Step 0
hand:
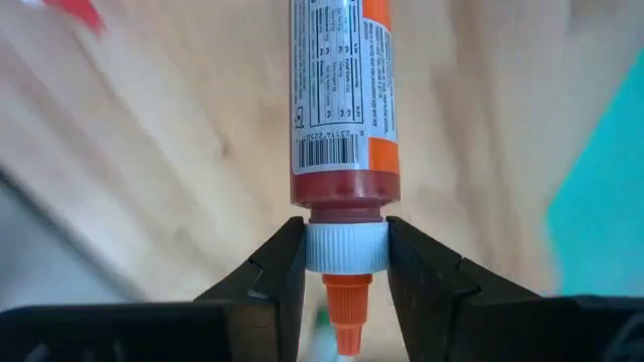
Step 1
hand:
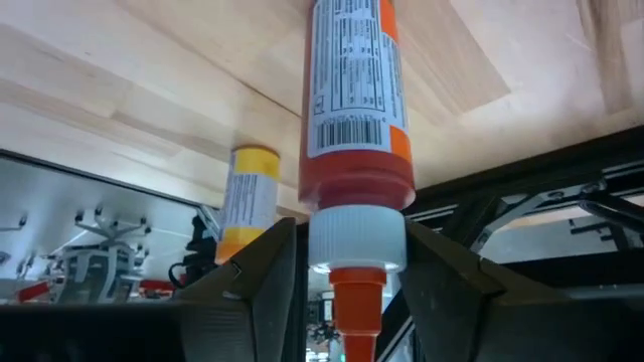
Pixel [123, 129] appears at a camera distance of 20 cm.
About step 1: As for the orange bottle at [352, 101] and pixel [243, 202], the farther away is pixel [243, 202].
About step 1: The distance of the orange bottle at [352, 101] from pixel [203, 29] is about 8 cm.
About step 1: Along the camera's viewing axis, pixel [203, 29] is 13 cm out.
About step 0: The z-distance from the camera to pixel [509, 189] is 18 cm.
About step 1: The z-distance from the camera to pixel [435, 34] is 13 cm.
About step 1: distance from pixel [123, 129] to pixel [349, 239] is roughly 18 cm
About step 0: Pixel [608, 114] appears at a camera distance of 15 cm.
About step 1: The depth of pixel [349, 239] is 9 cm.
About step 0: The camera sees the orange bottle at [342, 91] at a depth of 9 cm.
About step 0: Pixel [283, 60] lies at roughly 16 cm from the camera.
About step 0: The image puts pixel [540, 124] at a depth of 16 cm.
